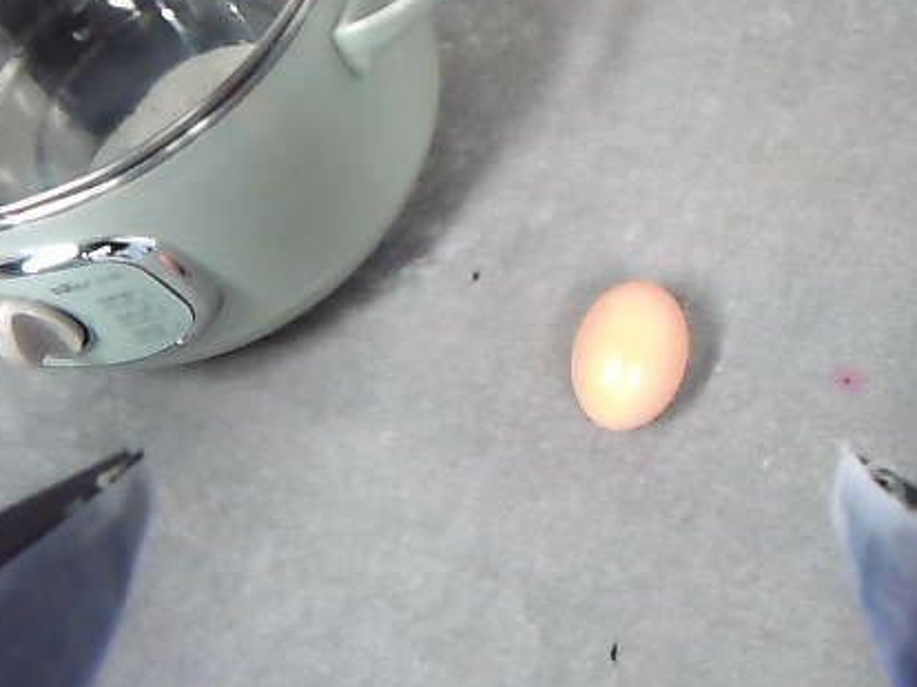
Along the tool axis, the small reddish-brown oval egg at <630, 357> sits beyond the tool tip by 21.4 centimeters.
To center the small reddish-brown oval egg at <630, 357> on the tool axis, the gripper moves 4.2 centimeters right and 8.4 centimeters down.
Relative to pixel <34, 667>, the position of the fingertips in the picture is higher.
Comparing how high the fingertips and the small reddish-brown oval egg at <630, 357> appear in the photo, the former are lower.
